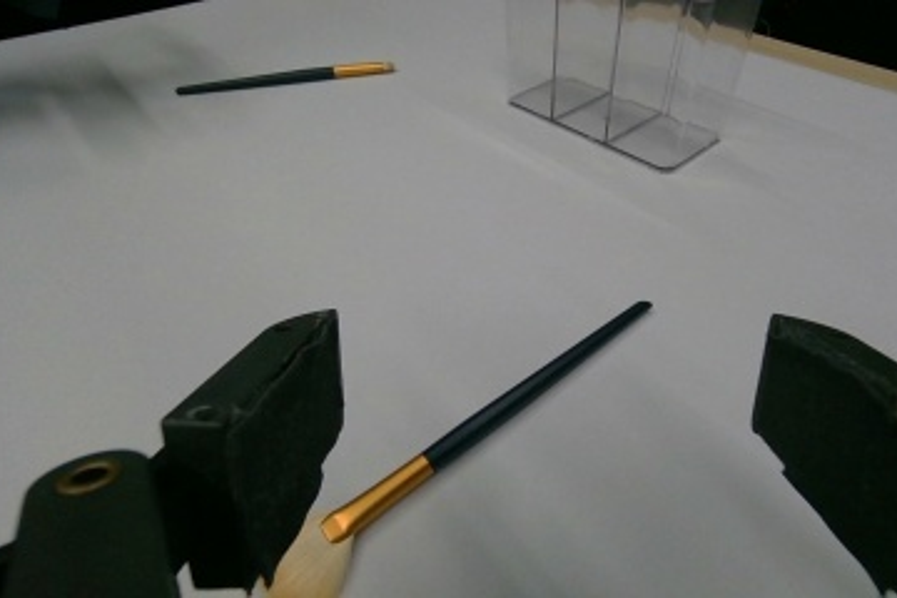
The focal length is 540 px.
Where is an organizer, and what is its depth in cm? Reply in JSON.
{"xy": [626, 66], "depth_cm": 27.1}
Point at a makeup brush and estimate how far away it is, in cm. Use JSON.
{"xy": [310, 571], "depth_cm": 14.7}
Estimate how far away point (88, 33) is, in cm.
46.7
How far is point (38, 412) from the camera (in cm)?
19.3
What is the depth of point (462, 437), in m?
0.175
